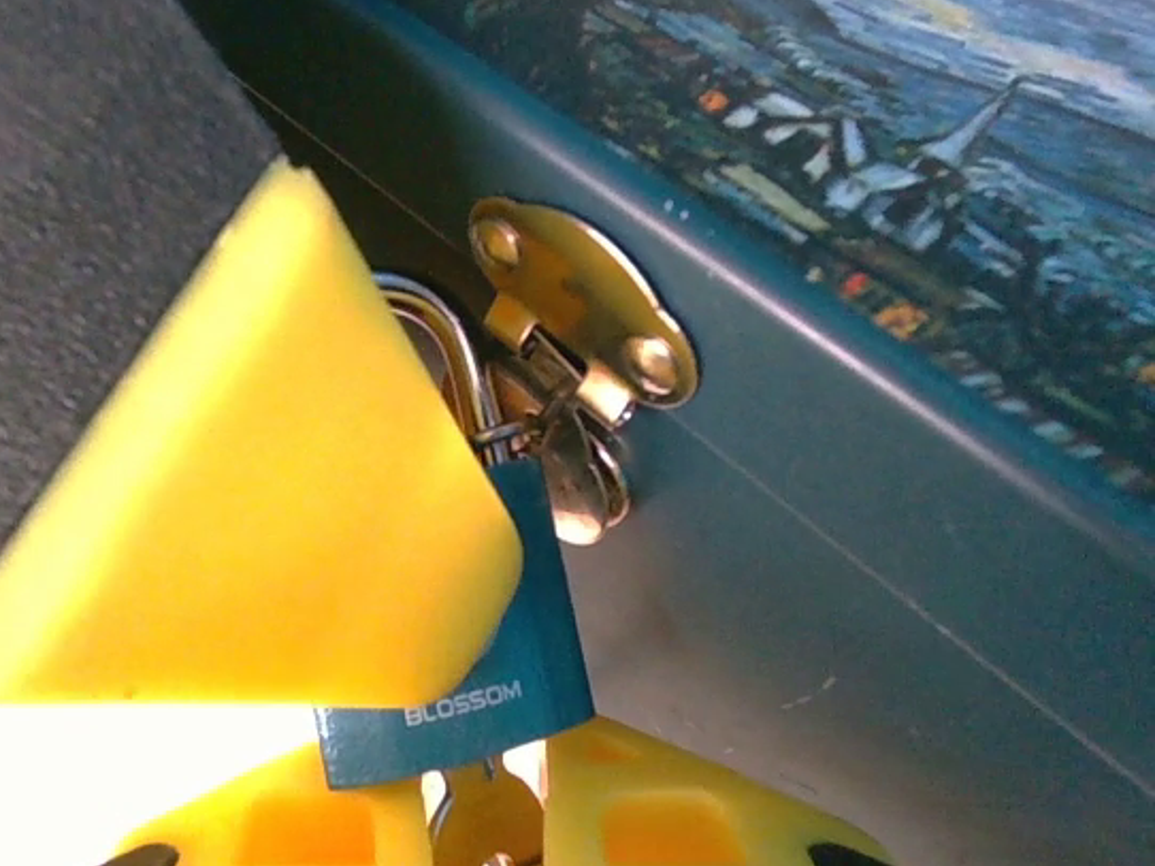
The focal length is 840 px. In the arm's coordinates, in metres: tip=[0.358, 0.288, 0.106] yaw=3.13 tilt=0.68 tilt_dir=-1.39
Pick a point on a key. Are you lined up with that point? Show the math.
Key: at (478, 862)
Going straight down, the gripper lands at: (488, 753)
Gap right in the picture ≈ 0.001 m
Gap up in the picture ≈ -0.008 m
Picture right, in the arm's axes = (cos(yaw), sin(yaw)) = (cos(3.13), sin(3.13)) = (-1.000, 0.012)
Picture up, in the arm's axes = (-sin(yaw), cos(yaw)) = (-0.012, -1.000)
Move = gap right × picture right + gap up × picture up = 0.001 × (-1.000, 0.012) + (-0.008) × (-0.012, -1.000) = (-0.001, 0.008) m
Target = tip + move = (0.358, 0.288) + (-0.001, 0.008) = (0.357, 0.296) m
Length of the move = √((-0.001)² + 0.008²) = 0.008 m
Lined up (within 0.02 m)? 0.008 < 0.02, so yes
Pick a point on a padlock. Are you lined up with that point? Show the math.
Padlock: at (512, 638)
Going straight down, the gripper lands at: (488, 753)
Gap right in the picture ≈ 0.006 m
Gap up in the picture ≈ 0.013 m
Picture right, in the arm's axes = (cos(yaw), sin(yaw)) = (cos(3.13), sin(3.13)) = (-1.000, 0.012)
Picture up, in the arm's axes = (-sin(yaw), cos(yaw)) = (-0.012, -1.000)
Move = gap right × picture right + gap up × picture up = 0.006 × (-1.000, 0.012) + 0.013 × (-0.012, -1.000) = (-0.006, -0.013) m
Target = tip + move = (0.358, 0.288) + (-0.006, -0.013) = (0.352, 0.275) m
Length of the move = √((-0.006)² + (-0.013)²) = 0.014 m
Lined up (within 0.02 m)? 0.014 < 0.02, so yes
